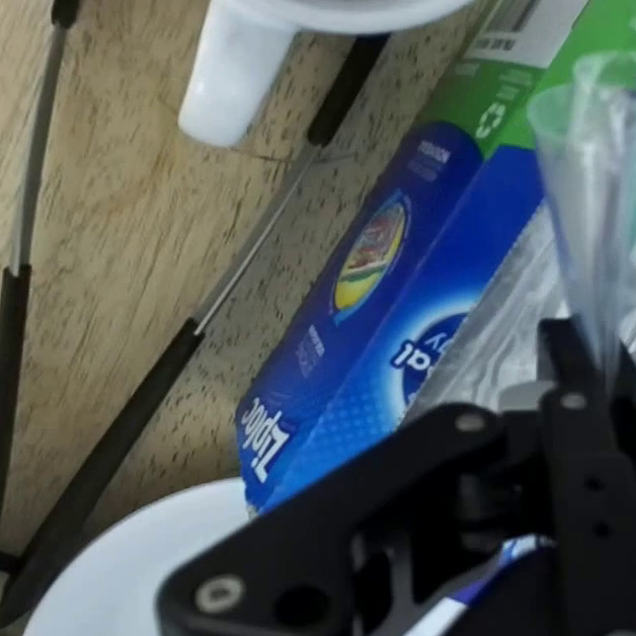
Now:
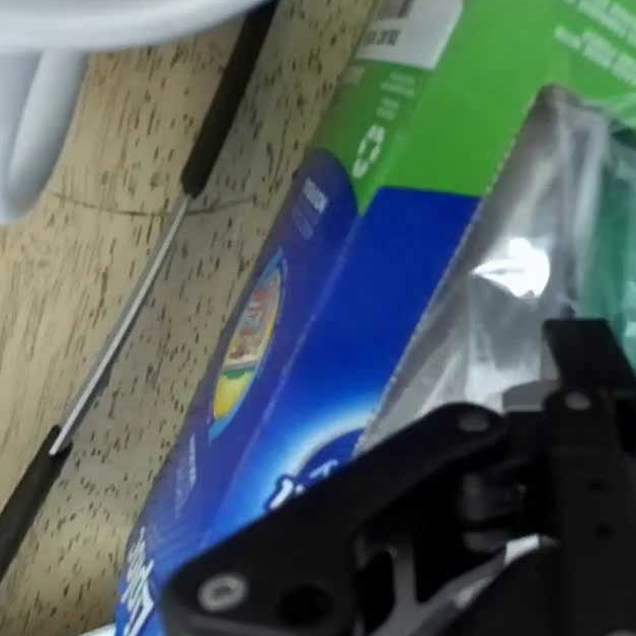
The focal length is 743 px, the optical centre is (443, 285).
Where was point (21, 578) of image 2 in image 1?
[143, 444]
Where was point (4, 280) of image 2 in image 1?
[166, 201]
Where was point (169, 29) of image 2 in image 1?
[402, 24]
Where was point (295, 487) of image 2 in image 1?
[403, 350]
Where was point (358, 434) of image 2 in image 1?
[449, 317]
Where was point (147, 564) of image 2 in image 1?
[268, 418]
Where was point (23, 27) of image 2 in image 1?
[321, 16]
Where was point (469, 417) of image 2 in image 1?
on the gripper
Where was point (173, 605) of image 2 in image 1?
on the gripper
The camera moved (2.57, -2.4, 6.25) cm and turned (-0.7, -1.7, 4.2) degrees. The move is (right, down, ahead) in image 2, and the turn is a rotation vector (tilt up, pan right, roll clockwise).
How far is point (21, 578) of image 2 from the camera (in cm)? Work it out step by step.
Match in image 1: (143, 444)
Lens distortion: small
Corrected for the turn = (143, 444) rotated by (0.7, 1.7, -4.2) degrees = (181, 453)
Shift in x = 181 - 21 = 160 px
Pixels from centre = 181 - 443 = -262 px
Depth = (focal length * move right - pixels from centre * move ahead) / shift = (743 * 2.57 - (-262) * 6.25) / 160 = (1909.51 - (-1637.5)) / 160 = 3547.01 / 160 = 22.2 cm
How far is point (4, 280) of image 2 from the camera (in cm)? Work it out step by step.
Match in image 1: (166, 201)
Lens distortion: small
Corrected for the turn = (166, 201) rotated by (0.7, 1.7, -4.2) degrees = (185, 212)
Shift in x = 185 - 4 = 181 px
Pixels from centre = 185 - 443 = -258 px
Depth = (focal length * move right - pixels from centre * move ahead) / shift = (743 * 2.57 - (-258) * 6.25) / 181 = (1909.51 - (-1612.5)) / 181 = 3522.01 / 181 = 19.5 cm
